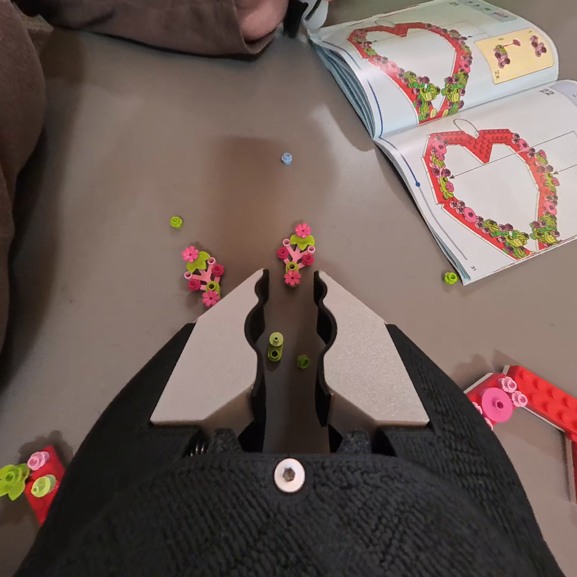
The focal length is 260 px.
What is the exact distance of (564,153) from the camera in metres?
0.187

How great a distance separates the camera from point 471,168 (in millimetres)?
182

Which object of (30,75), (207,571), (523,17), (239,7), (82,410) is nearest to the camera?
(207,571)

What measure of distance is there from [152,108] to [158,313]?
166 millimetres

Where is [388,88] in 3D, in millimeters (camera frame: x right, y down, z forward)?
(73, -144, 190)

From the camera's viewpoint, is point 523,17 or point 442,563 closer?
point 442,563

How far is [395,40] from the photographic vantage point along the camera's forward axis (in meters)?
0.207

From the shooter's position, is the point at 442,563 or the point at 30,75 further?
the point at 30,75

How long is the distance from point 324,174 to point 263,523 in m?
0.193

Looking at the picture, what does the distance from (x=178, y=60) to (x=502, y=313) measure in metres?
0.311

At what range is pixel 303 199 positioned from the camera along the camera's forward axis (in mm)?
182

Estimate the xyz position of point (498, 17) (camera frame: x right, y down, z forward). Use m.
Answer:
(0.179, -0.230, 0.224)

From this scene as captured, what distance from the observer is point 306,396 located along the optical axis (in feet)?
0.465

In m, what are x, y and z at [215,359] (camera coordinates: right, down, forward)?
(-0.022, 0.022, 0.080)

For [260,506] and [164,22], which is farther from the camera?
[164,22]

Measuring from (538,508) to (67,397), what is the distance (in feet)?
0.826

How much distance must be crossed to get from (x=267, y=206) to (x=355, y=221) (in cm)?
6.1

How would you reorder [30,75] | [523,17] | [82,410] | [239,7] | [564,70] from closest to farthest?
[82,410], [30,75], [239,7], [564,70], [523,17]

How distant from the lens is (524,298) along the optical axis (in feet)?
0.523

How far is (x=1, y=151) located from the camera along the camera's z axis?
0.498 ft

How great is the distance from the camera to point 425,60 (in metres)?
0.198

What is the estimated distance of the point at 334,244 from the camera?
17.1cm

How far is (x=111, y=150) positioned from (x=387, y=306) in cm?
22.3
